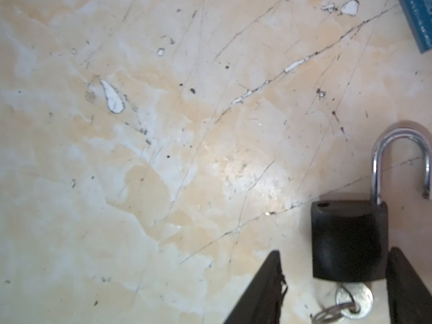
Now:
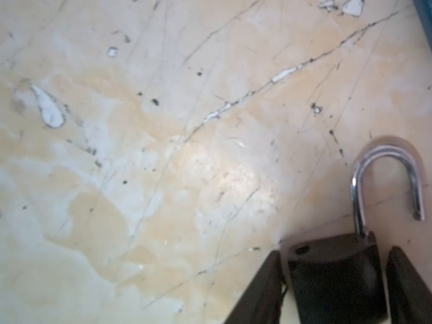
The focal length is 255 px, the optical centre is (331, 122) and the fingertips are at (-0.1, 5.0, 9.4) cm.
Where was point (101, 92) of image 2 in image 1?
[151, 84]
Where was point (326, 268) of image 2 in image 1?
[342, 221]
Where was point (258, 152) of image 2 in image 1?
[273, 130]
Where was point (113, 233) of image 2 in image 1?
[158, 198]
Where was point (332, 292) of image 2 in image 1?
[344, 242]
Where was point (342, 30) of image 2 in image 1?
[342, 27]
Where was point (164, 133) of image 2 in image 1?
[199, 116]
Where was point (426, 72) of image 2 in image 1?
[412, 59]
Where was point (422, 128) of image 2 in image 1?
[411, 108]
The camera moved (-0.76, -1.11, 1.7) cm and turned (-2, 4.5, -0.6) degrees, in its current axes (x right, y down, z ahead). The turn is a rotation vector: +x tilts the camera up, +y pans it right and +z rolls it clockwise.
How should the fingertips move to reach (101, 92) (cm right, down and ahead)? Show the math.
In image 1: (151, 84)
Lens distortion: small
Without the rotation = (151, 84) rotated by (2, -4.5, 0.6) degrees = (118, 70)
Shift in y = 70 - 92 = -22 px
Pixels from centre = 70 - 122 = -52 px
Depth = (focal length × move down - pixels from centre × move ahead) / shift = (255 × (-1.11) - (-52) × 1.7) / (-22) = (-283.05 - (-88.4)) / (-22) = -194.65 / (-22) = 8.8 cm
Right of the camera = (x - centre x) × depth / focal length = (101 - 331) × 8.8 / 255 = -7.9 cm
Down from the camera = (y - centre y) × depth / focal length = (92 - 122) × 8.8 / 255 = -1.0 cm
Offset = (right, down, depth) - fingertips = (-7.9, -1.0, 8.8) - (-0.1, 5.0, 9.4) = (-7.8, -6.0, -0.6) cm
Would the fingertips close on that exact spot? no
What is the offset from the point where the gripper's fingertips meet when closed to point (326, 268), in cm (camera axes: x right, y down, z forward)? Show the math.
In image 1: (342, 221)
Lens distortion: small
Without the rotation = (342, 221) rotated by (2, -4.5, 0.6) degrees = (321, 211)
Shift in y = 211 - 268 = -57 px
Pixels from centre = 211 - 122 = 89 px
Depth = (focal length × move down - pixels from centre × move ahead) / shift = (255 × (-1.11) - 89 × 1.7) / (-57) = (-283.05 - 151.3) / (-57) = -434.35 / (-57) = 7.6 cm
Right of the camera ≈ -0.2 cm
Down from the camera ≈ 4.1 cm
Offset = (right, down, depth) - fingertips = (-0.2, 4.1, 7.6) - (-0.1, 5.0, 9.4) = (-0.1, -0.9, -1.8) cm
Would the fingertips close on that exact spot? maybe
